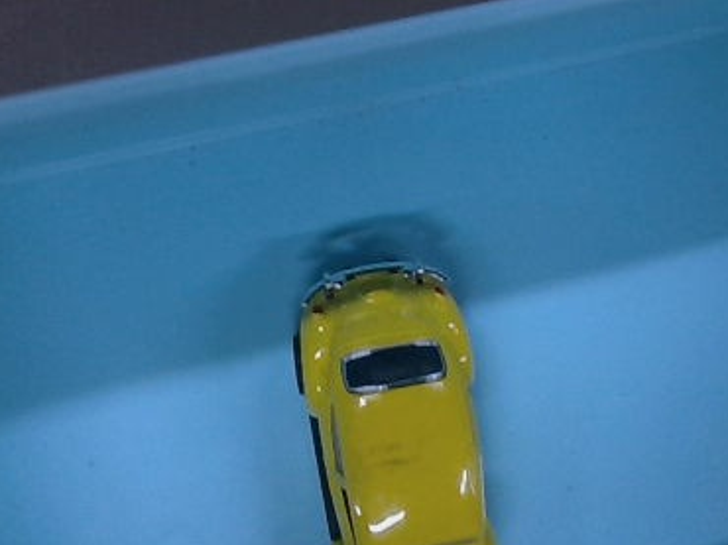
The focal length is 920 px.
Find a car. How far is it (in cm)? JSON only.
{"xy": [382, 353], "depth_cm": 22.0}
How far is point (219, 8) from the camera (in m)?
0.235
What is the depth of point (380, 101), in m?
0.240
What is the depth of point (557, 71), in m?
0.244
